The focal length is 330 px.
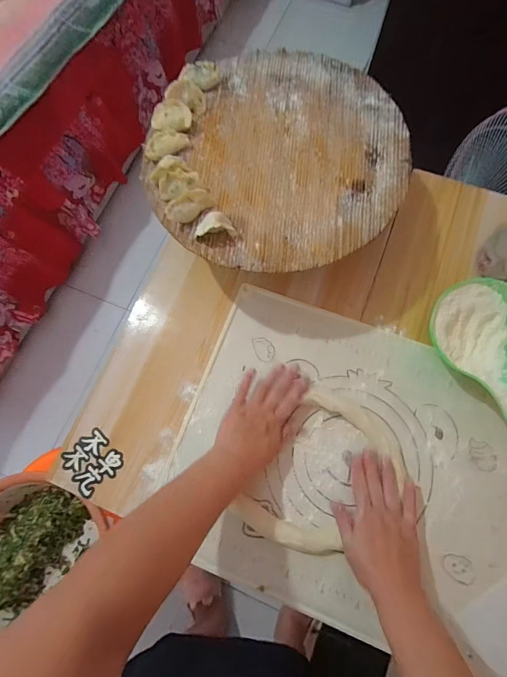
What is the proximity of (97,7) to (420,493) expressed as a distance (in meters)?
1.291

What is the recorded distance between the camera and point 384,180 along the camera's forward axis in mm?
439

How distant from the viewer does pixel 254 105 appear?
1.572ft

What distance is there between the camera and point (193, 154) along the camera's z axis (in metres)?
0.459

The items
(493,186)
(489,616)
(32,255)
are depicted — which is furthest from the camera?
(32,255)

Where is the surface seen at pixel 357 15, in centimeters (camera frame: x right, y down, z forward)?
(43.1, -133.8, 137.3)

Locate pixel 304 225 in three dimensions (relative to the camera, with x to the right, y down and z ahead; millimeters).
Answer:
(66, -145, 425)

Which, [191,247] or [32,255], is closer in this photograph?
[191,247]

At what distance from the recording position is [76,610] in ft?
0.728

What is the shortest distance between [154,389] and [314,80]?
0.515 meters

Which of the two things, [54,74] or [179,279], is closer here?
[179,279]

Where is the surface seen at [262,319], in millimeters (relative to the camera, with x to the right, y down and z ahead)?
(14, -31, 527)

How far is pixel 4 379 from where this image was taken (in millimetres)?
1066

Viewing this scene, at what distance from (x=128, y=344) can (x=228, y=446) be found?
0.230 m

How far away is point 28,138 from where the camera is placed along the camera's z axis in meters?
0.810

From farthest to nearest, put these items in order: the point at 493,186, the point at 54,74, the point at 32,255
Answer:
1. the point at 32,255
2. the point at 54,74
3. the point at 493,186

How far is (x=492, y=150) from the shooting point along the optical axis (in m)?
0.707

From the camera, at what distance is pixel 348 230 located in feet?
1.381

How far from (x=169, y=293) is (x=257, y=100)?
1.032 ft

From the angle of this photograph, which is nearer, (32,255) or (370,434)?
(370,434)

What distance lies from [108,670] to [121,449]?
0.283m

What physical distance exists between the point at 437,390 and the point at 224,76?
56.7 cm

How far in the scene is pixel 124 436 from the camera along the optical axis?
0.491 metres
